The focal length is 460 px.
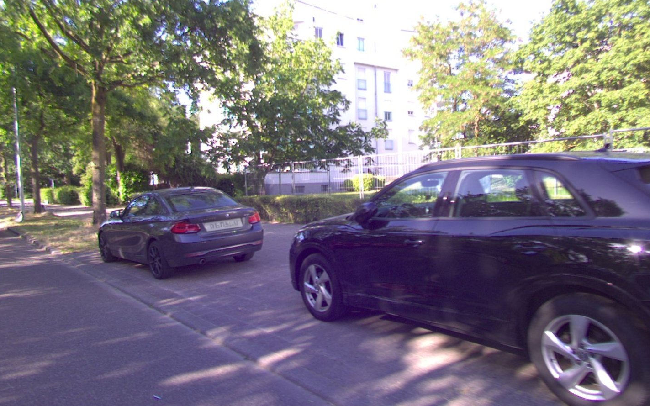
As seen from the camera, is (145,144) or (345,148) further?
(145,144)

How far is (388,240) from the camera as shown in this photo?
3892 millimetres

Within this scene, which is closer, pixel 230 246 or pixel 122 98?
pixel 230 246

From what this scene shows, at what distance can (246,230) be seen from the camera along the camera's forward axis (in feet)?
25.3

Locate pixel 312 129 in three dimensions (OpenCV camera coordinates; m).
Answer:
(-0.59, -3.43, 21.88)

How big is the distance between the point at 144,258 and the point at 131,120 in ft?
69.6

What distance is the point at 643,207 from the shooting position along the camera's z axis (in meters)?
2.51

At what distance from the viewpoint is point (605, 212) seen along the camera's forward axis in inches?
106

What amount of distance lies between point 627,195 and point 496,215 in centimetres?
83

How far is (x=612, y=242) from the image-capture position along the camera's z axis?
8.41 feet

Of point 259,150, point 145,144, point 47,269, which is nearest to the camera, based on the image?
point 47,269

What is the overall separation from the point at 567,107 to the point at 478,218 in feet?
90.0

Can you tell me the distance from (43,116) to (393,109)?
31.3 m

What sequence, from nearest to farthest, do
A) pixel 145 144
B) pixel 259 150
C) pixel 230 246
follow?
1. pixel 230 246
2. pixel 259 150
3. pixel 145 144

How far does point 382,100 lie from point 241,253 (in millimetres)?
39087

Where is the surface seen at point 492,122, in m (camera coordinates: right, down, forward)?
(11.50, -5.40, 30.87)

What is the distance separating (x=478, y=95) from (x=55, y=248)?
21.6 meters

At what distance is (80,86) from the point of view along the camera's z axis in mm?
20065

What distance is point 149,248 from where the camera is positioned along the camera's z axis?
7.54 meters

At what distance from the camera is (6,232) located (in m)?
19.1

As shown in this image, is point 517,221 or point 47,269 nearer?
point 517,221

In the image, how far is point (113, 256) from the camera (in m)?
9.03

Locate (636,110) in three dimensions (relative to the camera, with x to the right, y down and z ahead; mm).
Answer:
(13597, -3943, 19506)
